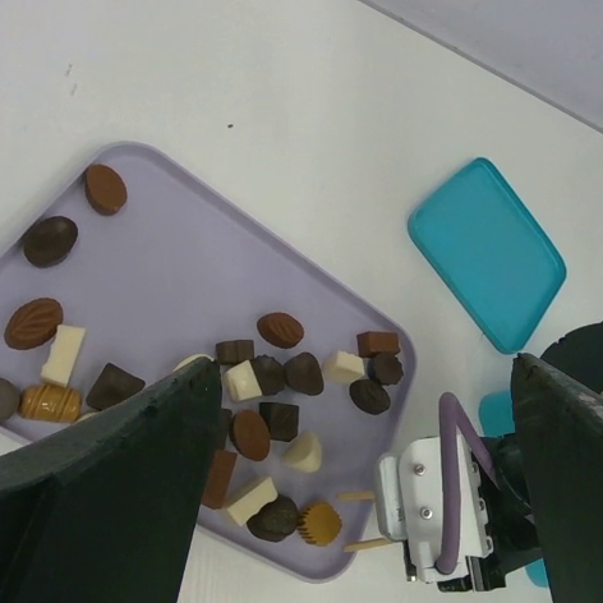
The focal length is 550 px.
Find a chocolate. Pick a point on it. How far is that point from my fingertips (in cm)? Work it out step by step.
Where the fingertips would meet: at (364, 367), depth ~ 14.9 cm
Chocolate: at (49, 239), depth ~ 34.0 cm
Forward = object depth - fingertip depth = 34.0 - 14.9 = 19.1 cm
Right of the fingertips ~ -19.8 cm
Down from the fingertips ~ -5.5 cm
Distance = sqrt(forward**2 + right**2 + down**2) = sqrt(19.1**2 + (-19.8)**2 + (-5.5)**2) = 28.1 cm
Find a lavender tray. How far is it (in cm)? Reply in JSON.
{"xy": [176, 270], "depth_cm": 40.3}
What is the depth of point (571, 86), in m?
0.83
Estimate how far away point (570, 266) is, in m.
0.71
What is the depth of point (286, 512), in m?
0.38
